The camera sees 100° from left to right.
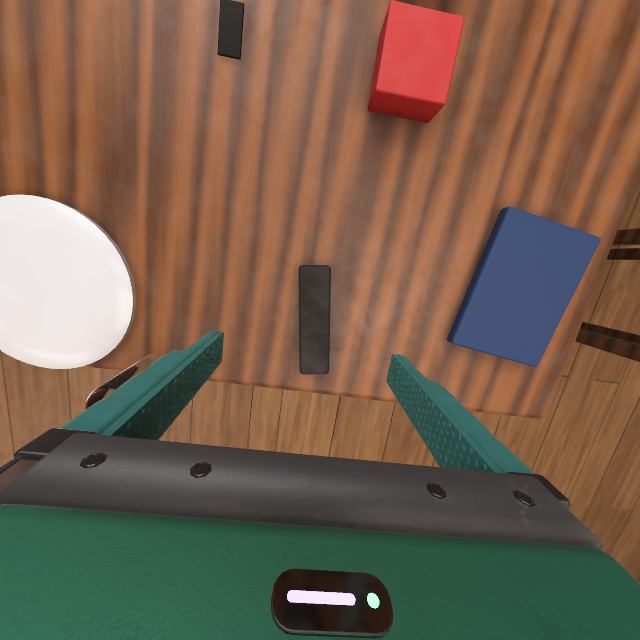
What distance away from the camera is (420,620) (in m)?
0.041

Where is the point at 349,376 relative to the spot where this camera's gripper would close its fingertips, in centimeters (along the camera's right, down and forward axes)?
(6.0, 6.9, 25.5)

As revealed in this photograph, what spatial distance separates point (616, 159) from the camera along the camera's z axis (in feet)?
1.301

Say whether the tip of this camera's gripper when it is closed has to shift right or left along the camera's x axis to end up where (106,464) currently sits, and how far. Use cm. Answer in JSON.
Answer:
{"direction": "left", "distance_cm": 3.9}

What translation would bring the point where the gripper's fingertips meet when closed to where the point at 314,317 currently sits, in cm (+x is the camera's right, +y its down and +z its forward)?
(0.1, -3.3, 21.4)

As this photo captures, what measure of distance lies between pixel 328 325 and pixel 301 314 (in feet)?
0.153

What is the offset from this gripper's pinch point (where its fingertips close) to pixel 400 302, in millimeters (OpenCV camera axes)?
(141, -58, 228)

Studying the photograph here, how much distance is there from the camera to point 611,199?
410mm

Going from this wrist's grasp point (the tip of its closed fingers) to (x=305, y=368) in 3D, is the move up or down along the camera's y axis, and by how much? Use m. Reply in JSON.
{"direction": "down", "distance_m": 0.051}

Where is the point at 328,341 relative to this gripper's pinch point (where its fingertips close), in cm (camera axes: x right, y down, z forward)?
(2.3, 0.6, 22.5)

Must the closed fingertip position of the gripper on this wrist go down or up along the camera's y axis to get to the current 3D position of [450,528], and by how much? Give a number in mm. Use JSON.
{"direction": "down", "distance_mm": 16}

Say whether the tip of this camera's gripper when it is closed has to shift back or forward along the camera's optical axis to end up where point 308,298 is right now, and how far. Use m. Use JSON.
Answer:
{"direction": "forward", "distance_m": 0.206}

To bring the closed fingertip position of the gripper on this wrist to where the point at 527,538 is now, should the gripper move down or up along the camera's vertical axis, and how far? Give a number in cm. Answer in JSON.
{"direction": "down", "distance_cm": 1.9}

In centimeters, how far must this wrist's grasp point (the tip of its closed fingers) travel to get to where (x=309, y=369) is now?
24.0

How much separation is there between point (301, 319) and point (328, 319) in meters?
0.043

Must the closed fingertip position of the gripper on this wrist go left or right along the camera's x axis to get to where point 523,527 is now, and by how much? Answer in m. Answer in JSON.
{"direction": "right", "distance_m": 0.056}

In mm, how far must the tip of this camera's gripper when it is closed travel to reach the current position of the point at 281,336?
239

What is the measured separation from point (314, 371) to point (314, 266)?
17.1 cm

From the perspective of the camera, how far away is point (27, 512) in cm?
4.8

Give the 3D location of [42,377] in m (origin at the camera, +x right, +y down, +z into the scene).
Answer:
(-1.270, 0.263, 1.217)
